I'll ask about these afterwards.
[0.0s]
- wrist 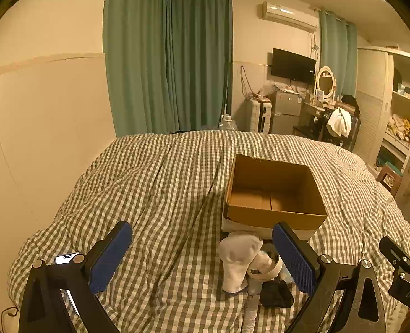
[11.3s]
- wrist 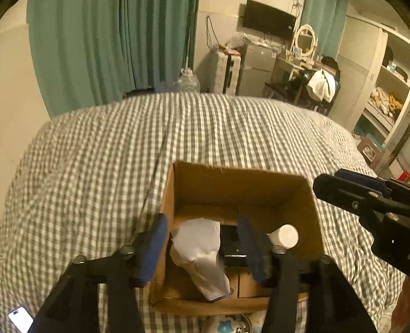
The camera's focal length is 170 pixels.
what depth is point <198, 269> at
18.6 cm.
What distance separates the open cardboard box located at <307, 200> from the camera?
24.4 cm.
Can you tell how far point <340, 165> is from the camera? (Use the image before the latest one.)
54.4 cm.
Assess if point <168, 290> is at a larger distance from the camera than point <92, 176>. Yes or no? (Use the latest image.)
No.
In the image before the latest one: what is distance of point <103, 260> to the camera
6.6 cm.
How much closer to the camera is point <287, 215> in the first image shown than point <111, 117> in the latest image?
19.4 cm.
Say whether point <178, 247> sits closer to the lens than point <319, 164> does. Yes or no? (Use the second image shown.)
Yes.
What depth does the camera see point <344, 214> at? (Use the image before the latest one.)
36.0 cm.
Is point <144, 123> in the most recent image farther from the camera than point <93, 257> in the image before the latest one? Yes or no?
Yes.
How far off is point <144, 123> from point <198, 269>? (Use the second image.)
41.4 cm.
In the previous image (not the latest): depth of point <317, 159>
60.0 cm.
